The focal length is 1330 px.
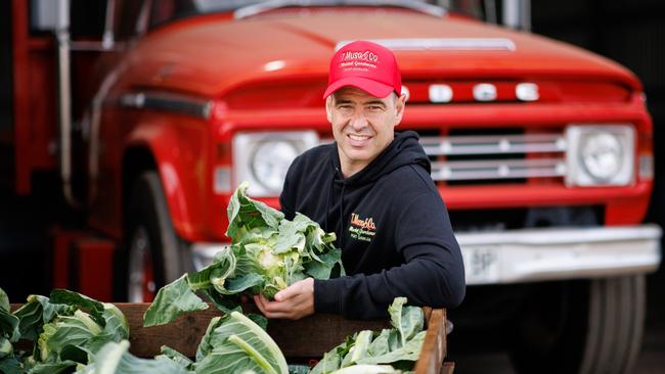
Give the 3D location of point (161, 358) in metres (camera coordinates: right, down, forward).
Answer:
(-0.37, 0.37, 2.83)

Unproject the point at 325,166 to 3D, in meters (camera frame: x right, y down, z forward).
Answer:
(-0.02, -0.06, 3.63)

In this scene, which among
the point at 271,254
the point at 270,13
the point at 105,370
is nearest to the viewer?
the point at 105,370

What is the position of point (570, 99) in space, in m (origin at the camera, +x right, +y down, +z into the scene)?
(1.07, -0.39, 5.98)

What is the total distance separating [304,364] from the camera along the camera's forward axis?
3.09 m

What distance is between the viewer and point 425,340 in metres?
2.68

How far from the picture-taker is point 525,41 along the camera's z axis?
632cm

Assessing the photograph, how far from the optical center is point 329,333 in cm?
307

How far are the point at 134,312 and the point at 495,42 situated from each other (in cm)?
335

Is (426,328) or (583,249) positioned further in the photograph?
(583,249)

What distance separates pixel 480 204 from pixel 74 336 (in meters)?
3.03

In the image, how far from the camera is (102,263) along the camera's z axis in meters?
6.98

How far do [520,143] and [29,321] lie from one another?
328 cm

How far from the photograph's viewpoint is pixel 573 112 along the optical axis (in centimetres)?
591

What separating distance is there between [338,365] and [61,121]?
4.51 meters

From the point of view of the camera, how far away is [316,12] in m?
6.64

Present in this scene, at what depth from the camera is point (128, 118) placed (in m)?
6.60

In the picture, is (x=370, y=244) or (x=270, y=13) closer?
(x=370, y=244)

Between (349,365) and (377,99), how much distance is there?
819 millimetres

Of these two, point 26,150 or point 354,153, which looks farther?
point 26,150

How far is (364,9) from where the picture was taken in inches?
263

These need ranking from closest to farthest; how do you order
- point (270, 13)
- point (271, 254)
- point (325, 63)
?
point (271, 254)
point (325, 63)
point (270, 13)

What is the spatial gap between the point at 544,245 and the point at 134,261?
6.51 ft
